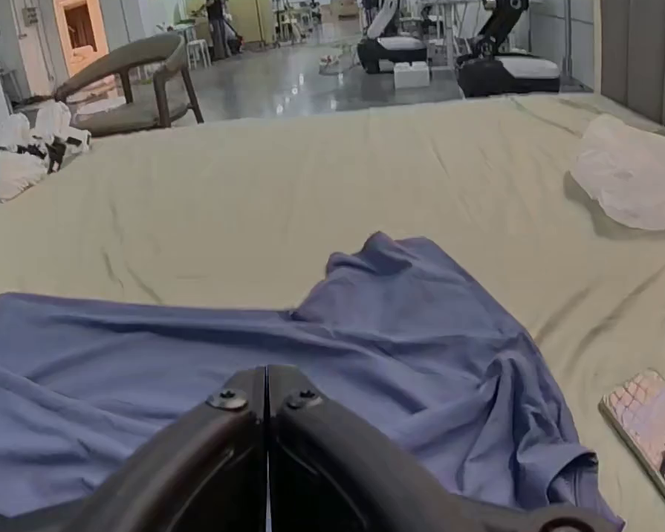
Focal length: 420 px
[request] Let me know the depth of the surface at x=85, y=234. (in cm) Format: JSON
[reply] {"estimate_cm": 63.9}
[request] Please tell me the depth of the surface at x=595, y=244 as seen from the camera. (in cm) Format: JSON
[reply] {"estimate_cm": 49.6}
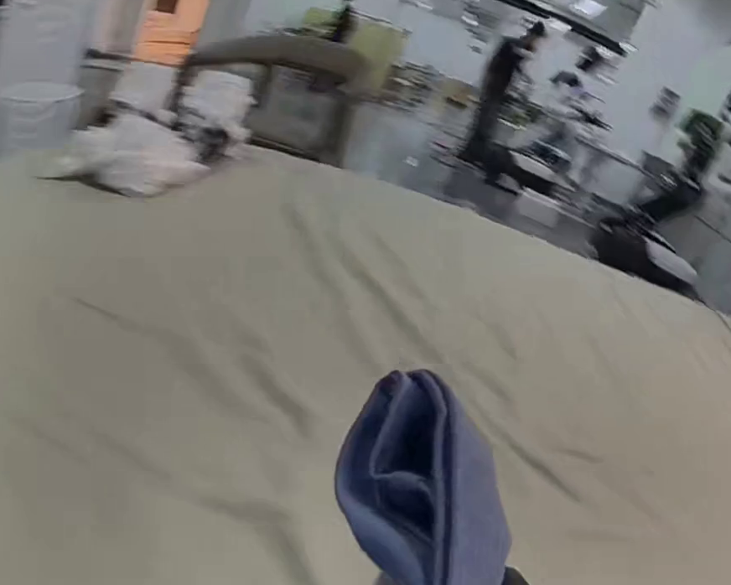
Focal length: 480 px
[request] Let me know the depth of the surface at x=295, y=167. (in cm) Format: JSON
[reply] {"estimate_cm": 110.4}
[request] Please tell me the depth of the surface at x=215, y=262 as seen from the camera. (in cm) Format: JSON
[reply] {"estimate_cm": 58.3}
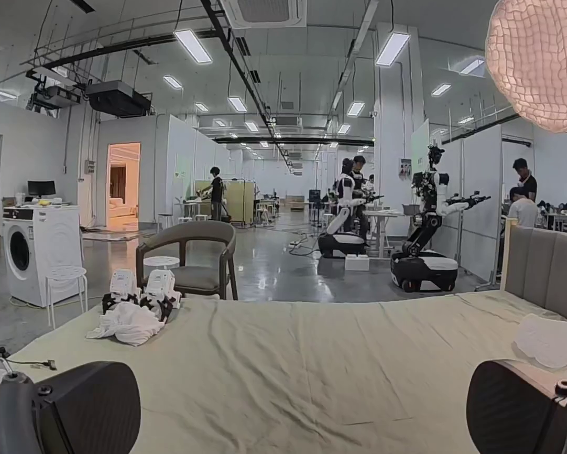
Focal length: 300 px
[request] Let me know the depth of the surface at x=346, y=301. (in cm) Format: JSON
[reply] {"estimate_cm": 275.4}
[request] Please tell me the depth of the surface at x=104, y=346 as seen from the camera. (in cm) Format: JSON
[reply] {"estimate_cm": 80.2}
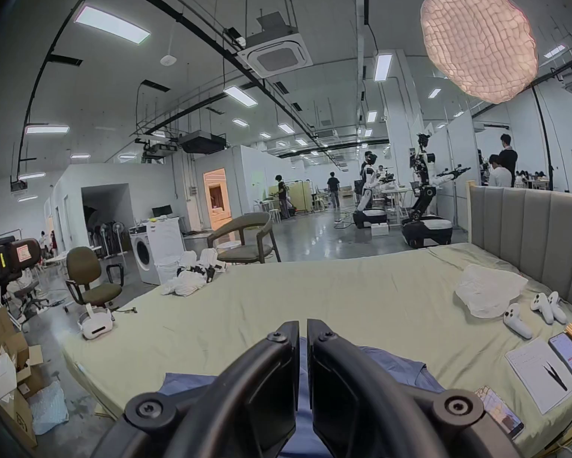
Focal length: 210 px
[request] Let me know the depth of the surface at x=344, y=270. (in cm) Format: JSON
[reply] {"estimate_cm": 104.3}
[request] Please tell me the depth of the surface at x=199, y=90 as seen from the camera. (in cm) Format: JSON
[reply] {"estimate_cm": 590.9}
